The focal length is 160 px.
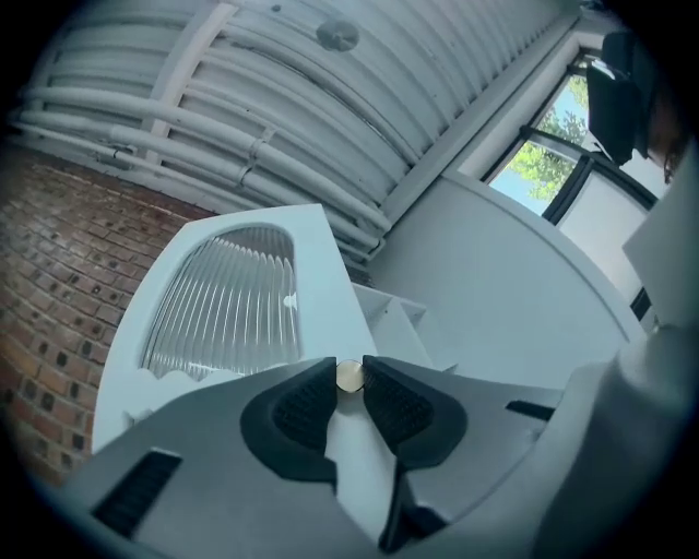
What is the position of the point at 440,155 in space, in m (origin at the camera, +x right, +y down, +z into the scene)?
(0.785, -1.040, 1.137)

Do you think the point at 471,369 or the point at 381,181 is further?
the point at 381,181

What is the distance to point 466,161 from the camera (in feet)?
3.51

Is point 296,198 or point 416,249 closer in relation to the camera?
point 296,198

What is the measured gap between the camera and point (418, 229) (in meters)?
1.29

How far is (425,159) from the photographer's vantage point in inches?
49.24

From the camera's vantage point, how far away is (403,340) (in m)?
0.59

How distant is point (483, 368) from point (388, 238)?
1.28 m

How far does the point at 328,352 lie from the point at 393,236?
1.50 m

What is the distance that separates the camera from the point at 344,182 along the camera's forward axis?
1.35 meters

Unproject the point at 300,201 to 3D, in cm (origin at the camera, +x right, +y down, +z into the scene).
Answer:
(-30.6, -45.9, 95.1)

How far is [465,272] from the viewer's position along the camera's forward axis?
90.8 cm

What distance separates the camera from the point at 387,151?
1222mm

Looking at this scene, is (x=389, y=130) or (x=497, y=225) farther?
(x=389, y=130)

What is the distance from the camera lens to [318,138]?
1035 mm

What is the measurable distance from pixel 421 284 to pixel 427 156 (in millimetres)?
1179

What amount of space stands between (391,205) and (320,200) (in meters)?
0.65
